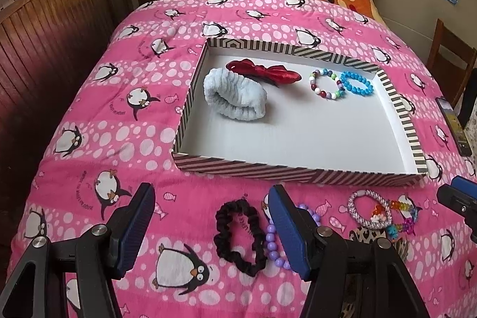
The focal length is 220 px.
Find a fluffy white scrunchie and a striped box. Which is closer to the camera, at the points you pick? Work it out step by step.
Fluffy white scrunchie: at (234, 95), depth ≈ 26.0 cm
Striped box: at (202, 164), depth ≈ 21.9 cm
Depths: 21.9 < 26.0
Answer: striped box
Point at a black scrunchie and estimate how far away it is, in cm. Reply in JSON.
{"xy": [222, 239], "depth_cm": 18.8}
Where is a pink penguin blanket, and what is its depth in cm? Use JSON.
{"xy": [188, 308], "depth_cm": 15.6}
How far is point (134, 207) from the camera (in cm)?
9.1
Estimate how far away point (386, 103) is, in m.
0.285
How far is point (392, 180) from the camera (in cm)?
19.4
